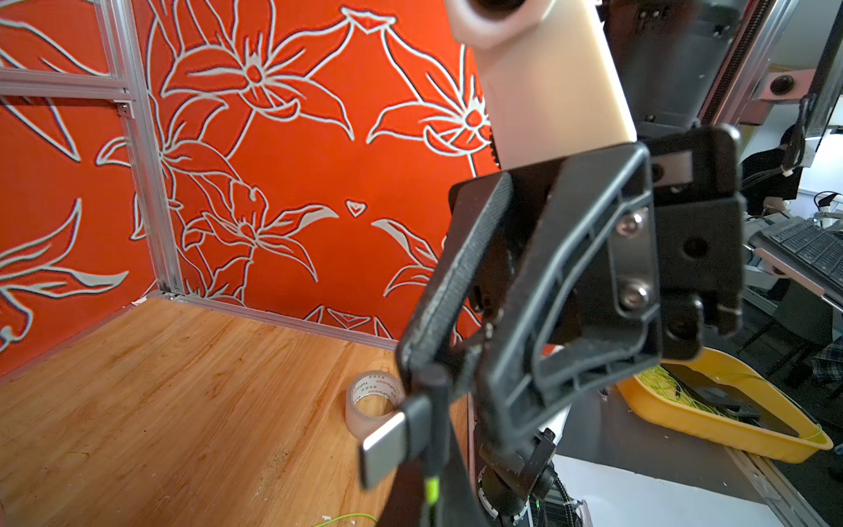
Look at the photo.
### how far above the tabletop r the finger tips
14.3 in

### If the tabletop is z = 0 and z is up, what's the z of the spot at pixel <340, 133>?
15.0 in

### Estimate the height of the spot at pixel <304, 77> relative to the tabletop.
18.1 in

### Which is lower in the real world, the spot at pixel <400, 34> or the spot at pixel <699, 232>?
the spot at pixel <699, 232>

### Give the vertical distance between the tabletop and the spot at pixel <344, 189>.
11.1 in

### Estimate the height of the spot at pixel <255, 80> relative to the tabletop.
17.3 in

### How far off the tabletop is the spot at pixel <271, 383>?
0.0 in

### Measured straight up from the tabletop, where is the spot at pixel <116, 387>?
0.0 in

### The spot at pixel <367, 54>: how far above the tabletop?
20.1 in

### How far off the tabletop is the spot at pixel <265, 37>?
19.9 in

